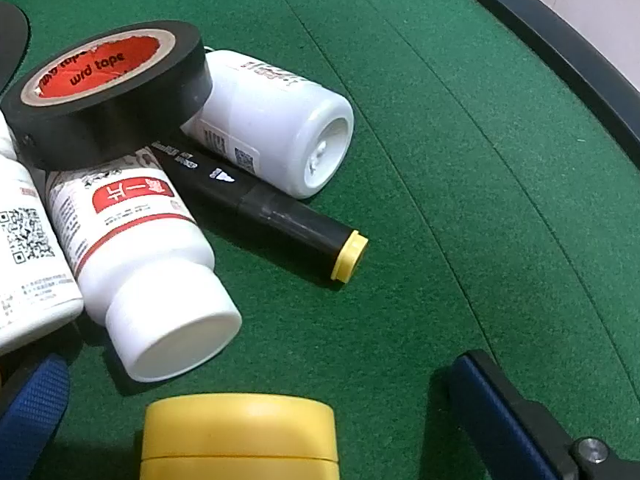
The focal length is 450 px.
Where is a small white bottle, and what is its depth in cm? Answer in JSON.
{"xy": [142, 262], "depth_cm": 9.3}
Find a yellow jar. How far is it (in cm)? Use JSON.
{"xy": [240, 475], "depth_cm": 6.5}
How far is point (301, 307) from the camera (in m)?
0.121
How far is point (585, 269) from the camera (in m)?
0.127
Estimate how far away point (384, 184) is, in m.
0.147
